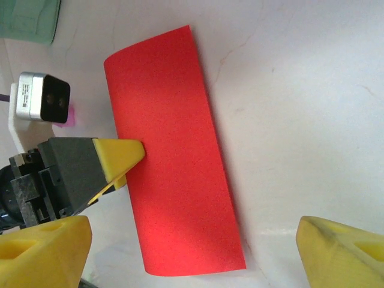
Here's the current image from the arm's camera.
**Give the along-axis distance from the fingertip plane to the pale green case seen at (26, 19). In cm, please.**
33.5 centimetres

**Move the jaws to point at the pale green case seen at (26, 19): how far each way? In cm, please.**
Left: 25.7 centimetres, up: 8.3 centimetres

